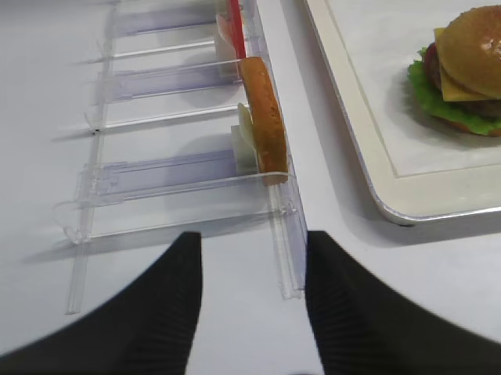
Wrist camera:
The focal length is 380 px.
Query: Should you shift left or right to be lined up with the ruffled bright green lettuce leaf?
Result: Right
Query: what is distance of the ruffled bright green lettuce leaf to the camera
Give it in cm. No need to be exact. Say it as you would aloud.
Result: Thirty-seven centimetres
